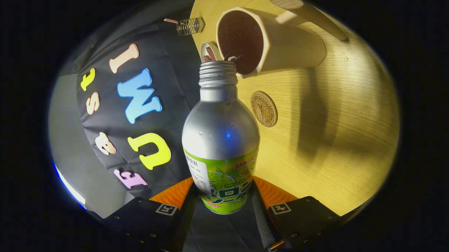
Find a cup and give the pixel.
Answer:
[279,44]

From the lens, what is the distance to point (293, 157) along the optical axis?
0.250 meters

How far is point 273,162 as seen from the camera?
36.2 cm

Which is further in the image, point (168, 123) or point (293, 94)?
point (168, 123)

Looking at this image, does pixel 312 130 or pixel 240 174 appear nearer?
pixel 240 174

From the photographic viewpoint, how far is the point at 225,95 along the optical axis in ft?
0.272

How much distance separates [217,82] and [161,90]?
0.747m

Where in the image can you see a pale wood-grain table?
(334, 140)

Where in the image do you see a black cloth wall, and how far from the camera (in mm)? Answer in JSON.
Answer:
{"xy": [158, 66], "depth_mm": 612}

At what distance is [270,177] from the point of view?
0.433 metres

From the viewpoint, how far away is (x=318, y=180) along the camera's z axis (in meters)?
0.176

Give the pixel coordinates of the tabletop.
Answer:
(354, 114)

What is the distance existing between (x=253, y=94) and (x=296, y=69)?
0.153 m

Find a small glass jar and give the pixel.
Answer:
(190, 26)

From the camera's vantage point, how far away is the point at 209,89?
0.266 ft

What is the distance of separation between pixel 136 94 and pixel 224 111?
85.1 centimetres

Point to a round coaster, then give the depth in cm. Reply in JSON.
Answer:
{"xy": [263, 109], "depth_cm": 28.3}

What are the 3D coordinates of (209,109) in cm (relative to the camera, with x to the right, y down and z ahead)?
(-1.0, -1.3, 8.2)

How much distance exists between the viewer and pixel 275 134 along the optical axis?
28.9 cm

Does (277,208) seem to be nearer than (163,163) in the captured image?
Yes

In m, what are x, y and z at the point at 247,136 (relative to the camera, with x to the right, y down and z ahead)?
(0.016, 0.009, 0.083)

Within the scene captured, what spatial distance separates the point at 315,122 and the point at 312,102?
40 mm

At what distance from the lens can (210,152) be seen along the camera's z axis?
0.077 m
